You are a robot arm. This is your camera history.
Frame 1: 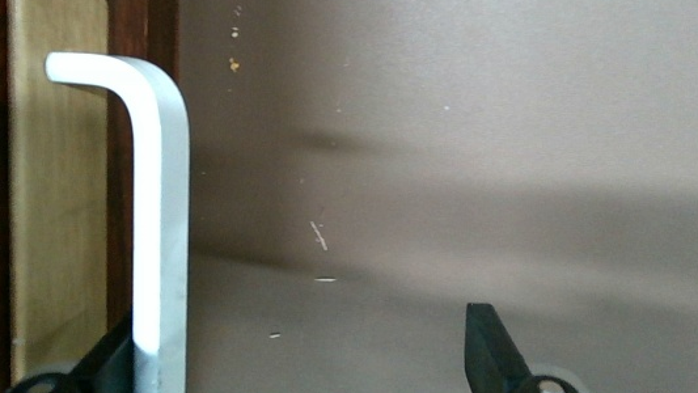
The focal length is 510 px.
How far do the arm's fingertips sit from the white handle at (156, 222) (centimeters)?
6.8 centimeters, roughly.
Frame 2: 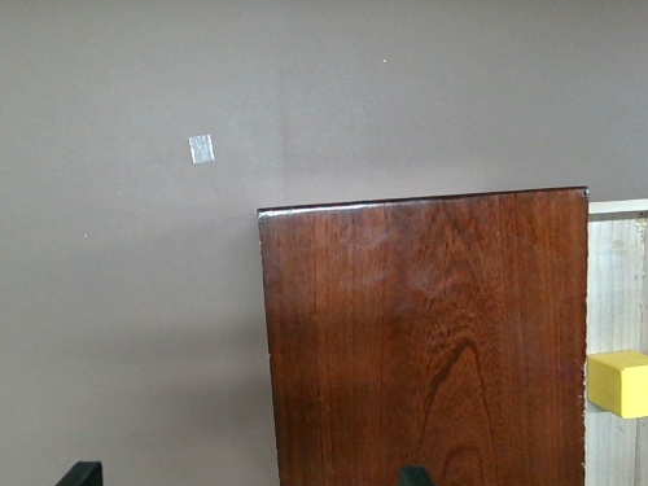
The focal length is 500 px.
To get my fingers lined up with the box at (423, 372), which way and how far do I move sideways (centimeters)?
Close to 12.0 centimeters right.
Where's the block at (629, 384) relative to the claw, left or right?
It's right for the block at (629, 384).
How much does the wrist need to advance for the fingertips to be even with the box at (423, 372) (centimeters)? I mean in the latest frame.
23.2 centimeters in the pointing direction.
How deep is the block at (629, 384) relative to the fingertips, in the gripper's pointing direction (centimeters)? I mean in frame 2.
28.6 centimeters forward.
